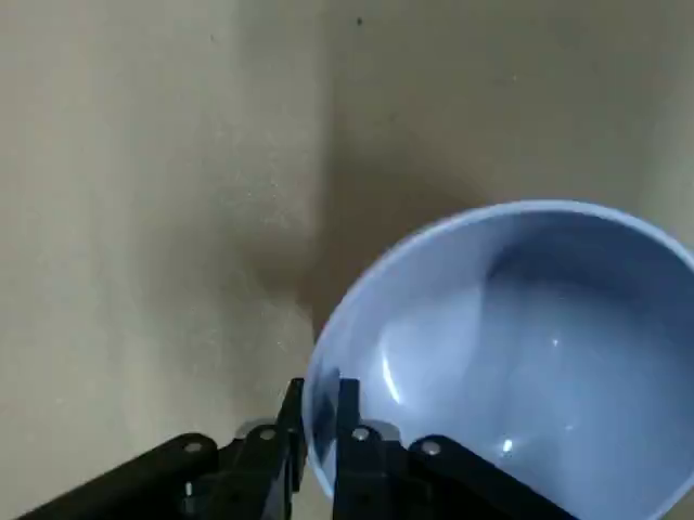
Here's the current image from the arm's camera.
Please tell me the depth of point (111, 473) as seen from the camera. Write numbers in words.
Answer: Nine centimetres
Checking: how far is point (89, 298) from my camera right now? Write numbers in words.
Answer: Eighteen centimetres
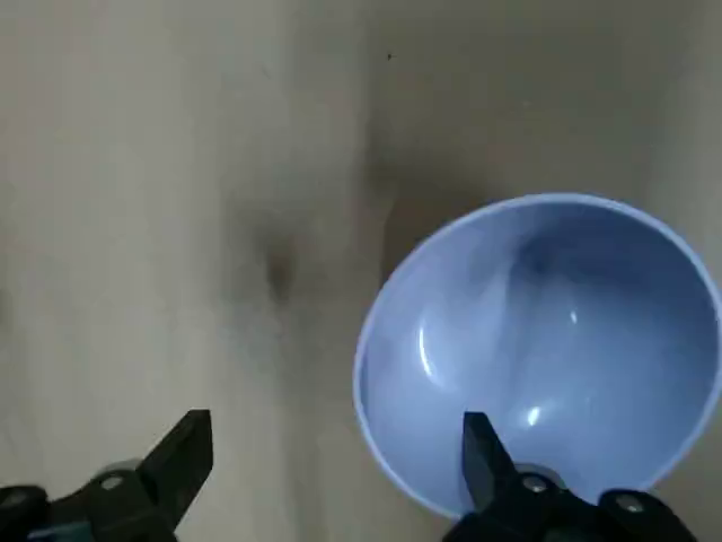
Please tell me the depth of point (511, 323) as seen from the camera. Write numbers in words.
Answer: Twenty centimetres
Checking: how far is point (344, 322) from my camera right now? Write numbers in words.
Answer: Twenty-one centimetres
